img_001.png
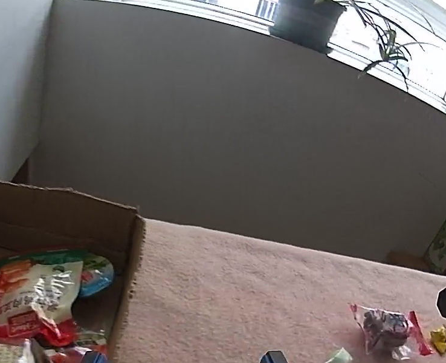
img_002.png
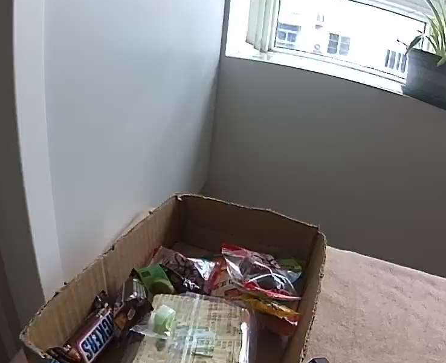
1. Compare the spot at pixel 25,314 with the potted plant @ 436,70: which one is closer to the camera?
The spot at pixel 25,314.
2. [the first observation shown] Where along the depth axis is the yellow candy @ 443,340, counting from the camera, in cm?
Around 33.0 cm.
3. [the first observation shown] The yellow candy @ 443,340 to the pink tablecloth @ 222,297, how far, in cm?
Around 25.9 cm.
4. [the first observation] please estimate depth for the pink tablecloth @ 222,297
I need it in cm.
Around 30.1 cm.
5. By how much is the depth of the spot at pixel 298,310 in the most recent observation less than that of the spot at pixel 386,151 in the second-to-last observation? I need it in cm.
54.9 cm.
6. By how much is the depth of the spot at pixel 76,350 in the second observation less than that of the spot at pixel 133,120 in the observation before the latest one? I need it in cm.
52.9 cm.
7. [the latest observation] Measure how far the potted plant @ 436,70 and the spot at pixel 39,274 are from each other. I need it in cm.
Around 85.7 cm.
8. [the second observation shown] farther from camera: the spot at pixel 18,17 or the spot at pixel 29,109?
The spot at pixel 29,109.
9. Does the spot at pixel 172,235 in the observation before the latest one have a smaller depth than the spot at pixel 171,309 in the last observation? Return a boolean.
False
